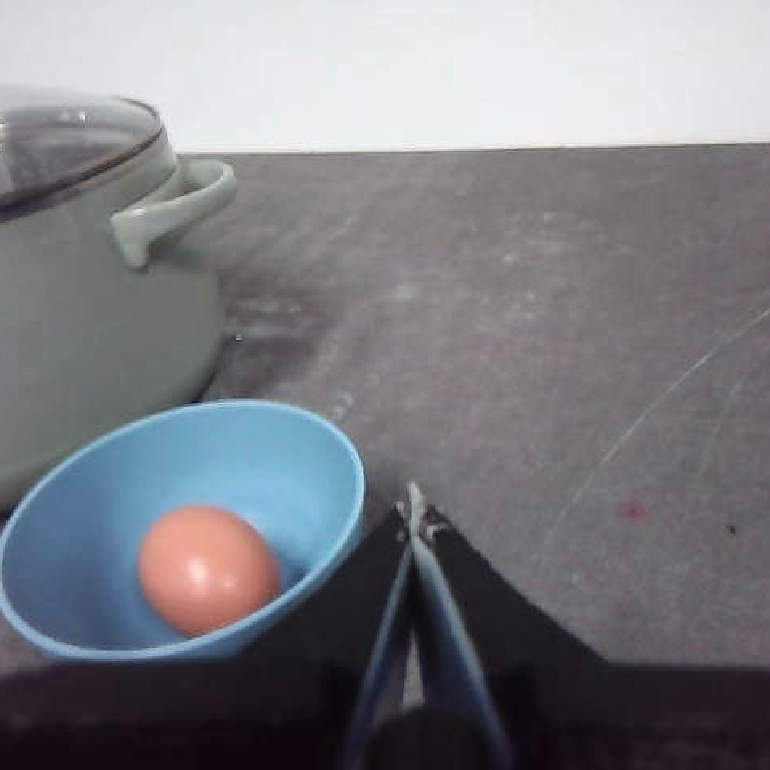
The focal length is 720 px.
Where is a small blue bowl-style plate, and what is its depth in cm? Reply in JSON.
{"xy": [114, 496], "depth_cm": 28.0}
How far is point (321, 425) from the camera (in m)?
0.277
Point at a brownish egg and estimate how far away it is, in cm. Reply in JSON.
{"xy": [207, 568], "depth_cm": 24.8}
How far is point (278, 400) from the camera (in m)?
0.395
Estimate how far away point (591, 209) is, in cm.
58.6
